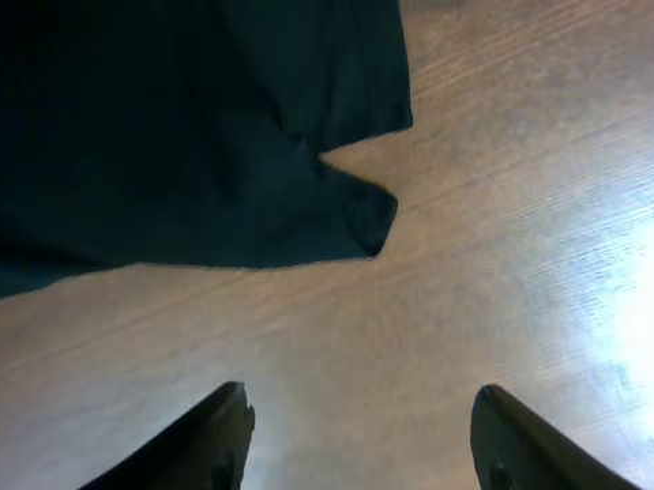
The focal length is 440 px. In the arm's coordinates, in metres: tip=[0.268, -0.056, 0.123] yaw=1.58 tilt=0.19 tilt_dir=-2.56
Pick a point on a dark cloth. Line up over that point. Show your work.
Dark cloth: at (138, 117)
Spot straight below the gripper: (389, 244)
Gap right in the image ≈ -0.121 m
Gap up in the image ≈ 0.061 m
Image right, in the arm's axes = (cos(yaw), sin(yaw)) = (cos(1.58), sin(1.58)) = (-0.009, 1.000)
Image up, in the arm's axes = (-sin(yaw), cos(yaw)) = (-1.000, -0.009)
Move = gap right × image right + gap up × image up = -0.121 × (-0.009, 1.000) + 0.061 × (-1.000, -0.009) = (-0.060, -0.122) m
Goal = tip + move = (0.268, -0.056) + (-0.060, -0.122) = (0.208, -0.178) m
Distance to move = √((-0.060)² + (-0.122)²) = 0.136 m
Lined up to begin with (within 0.02 m)? 0.136 ≥ 0.02, so no
